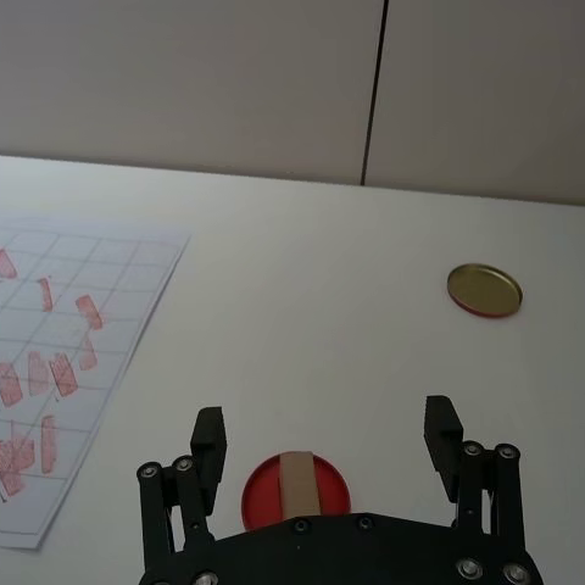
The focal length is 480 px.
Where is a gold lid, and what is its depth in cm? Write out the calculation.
Pixel: (482, 289)
Opposite edges: (447, 278), (520, 302)
Size in the image = sqrt((520 - 447)^2 + (302 - 278)^2) = 77 px
Real size: about 6.2 cm
Depth = focal length * real size / size in the image = 480 * 6.2 / 77 = 38.6 cm
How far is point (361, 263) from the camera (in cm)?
42.6
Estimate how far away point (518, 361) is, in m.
0.360
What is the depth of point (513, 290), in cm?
40.7
